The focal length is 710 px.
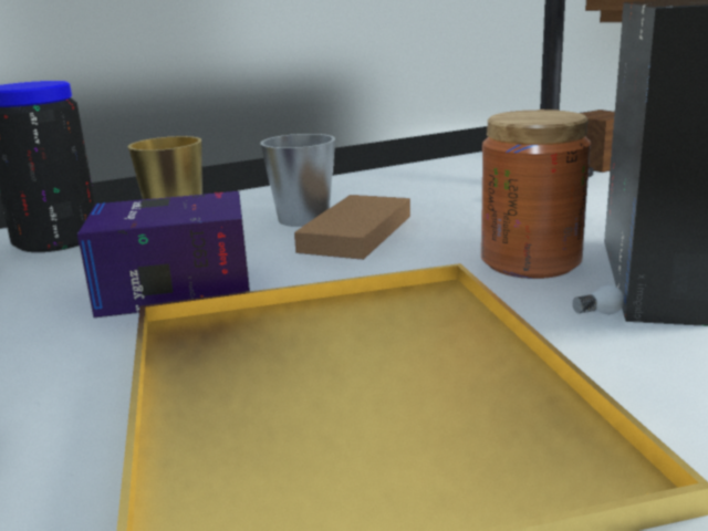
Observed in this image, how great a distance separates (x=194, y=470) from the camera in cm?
34.6

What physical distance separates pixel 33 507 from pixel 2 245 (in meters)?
0.452

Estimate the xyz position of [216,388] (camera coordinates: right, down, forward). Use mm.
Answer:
(-81, 73, 419)

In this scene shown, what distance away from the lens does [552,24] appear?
74.1 cm

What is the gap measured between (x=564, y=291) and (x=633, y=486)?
23.3 cm

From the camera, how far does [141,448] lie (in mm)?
365

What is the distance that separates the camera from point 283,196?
710 millimetres

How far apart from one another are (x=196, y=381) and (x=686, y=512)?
0.270 metres

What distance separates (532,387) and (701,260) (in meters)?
0.151

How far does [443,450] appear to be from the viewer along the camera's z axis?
35.2 cm

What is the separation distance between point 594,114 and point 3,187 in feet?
2.224

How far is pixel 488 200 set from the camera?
1.845 ft

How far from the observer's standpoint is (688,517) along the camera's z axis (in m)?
0.303

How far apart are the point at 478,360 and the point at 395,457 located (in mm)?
111

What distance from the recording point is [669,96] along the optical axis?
16.85 inches

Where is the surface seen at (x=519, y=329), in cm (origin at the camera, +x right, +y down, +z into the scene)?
(10.7, 4.1, 46.1)

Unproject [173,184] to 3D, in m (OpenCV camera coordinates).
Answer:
(-0.173, -0.078, 0.677)

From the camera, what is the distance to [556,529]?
0.944 feet
